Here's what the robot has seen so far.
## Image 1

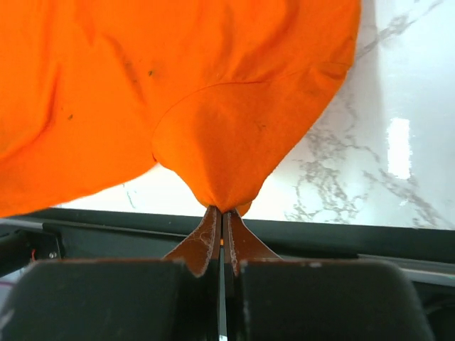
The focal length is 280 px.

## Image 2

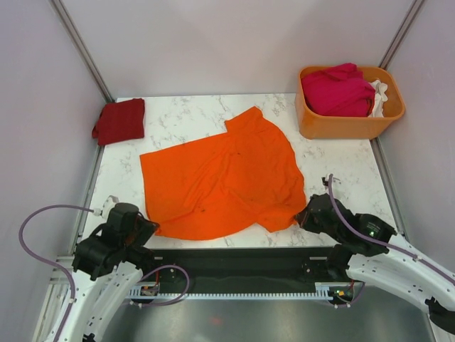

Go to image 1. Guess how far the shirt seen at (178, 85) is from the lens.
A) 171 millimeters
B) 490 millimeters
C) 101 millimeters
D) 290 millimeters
D) 290 millimeters
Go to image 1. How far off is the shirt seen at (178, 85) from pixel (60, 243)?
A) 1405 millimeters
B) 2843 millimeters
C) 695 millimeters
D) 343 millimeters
D) 343 millimeters
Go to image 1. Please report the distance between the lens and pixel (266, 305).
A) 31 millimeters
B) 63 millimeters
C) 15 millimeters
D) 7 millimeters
A) 31 millimeters
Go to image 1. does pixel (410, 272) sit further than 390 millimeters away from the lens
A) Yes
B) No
B) No
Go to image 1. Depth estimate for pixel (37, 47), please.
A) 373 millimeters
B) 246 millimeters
A) 373 millimeters
